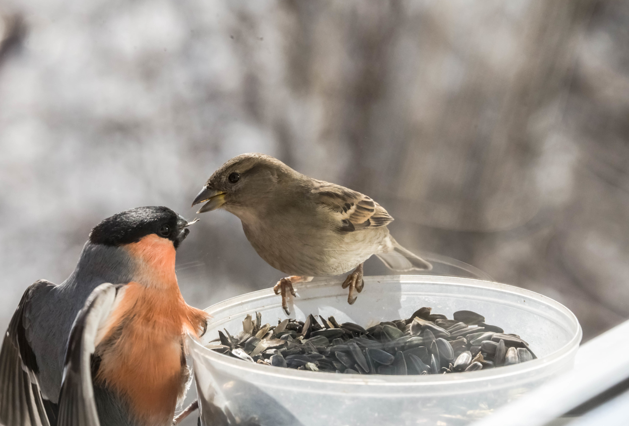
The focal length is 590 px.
Query: Tell me how far into the scene the bowl rim sits, measured from the camera.
1. 0.459 metres
2. 0.299 metres
3. 0.195 metres
4. 0.127 metres
Result: 3
Query: quick q: the spot at (615, 264) under 0.46 metres from the cam?
1. Yes
2. No
Result: 1
Query: Report the point-to-point distance between the spot at (20, 207) and the bowl rim located at (398, 379).
1. 0.184 metres
2. 0.337 metres
3. 0.615 metres
Result: 1
Query: At what distance from the camera does the spot at (263, 110) appear?
1. 0.254 metres
2. 0.440 metres
3. 1.323 metres
4. 0.763 metres
Result: 1
Query: Along the viewing direction, how far away is the spot at (114, 144)?
1. 0.399 metres
2. 0.268 metres
Result: 2
Query: I need the actual distance from the spot at (114, 144) to the spot at (263, 110), not the on-screen one.
1. 0.008 metres
2. 0.034 metres
3. 0.071 metres
4. 0.017 metres
Result: 3
Query: How far away from the viewer does the spot at (20, 207) sit?
1. 0.515 metres
2. 0.137 metres
3. 0.071 metres
4. 0.266 metres
Result: 4
